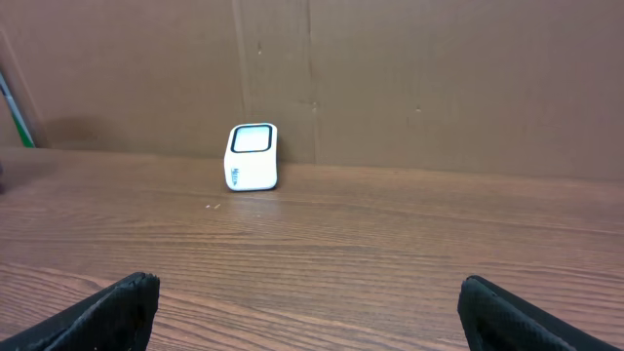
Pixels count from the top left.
What is the depth value of the spot at pixel (292, 93)?
1: 324 mm 2: 2213 mm 3: 1166 mm 4: 614 mm

4

From where this photo was taken, how far away is the spot at pixel (165, 75)?
1: 365 mm 2: 198 mm 3: 673 mm

3

Can you measure the spot at pixel (611, 267) to the spot at pixel (491, 207)?
1: 149 mm 2: 314 mm

1

Camera distance of the spot at pixel (418, 167)?
1: 1015 mm 2: 607 mm

2

